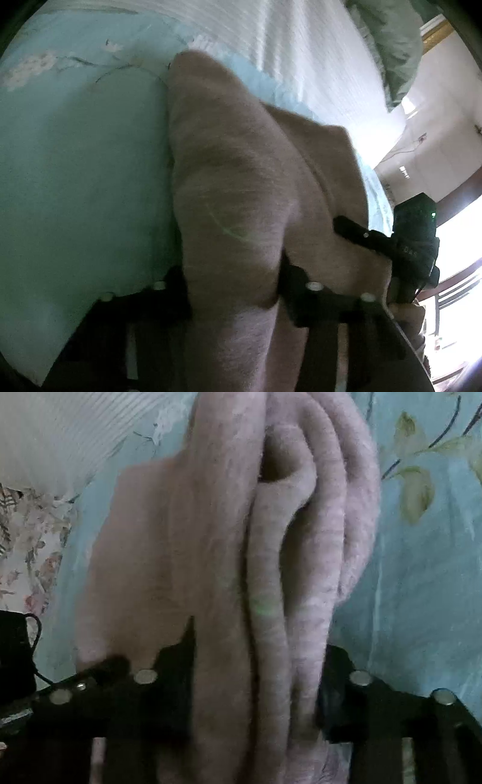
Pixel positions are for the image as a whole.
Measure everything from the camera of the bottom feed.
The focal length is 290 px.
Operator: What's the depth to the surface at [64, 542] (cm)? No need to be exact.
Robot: 61 cm
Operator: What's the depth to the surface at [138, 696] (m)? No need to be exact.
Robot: 0.07 m
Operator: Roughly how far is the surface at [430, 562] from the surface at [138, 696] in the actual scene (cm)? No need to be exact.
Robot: 10 cm
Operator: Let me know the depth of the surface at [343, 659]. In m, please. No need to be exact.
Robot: 0.09 m
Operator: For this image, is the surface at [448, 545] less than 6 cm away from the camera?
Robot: No
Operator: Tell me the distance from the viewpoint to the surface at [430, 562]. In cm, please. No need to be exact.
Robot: 9 cm
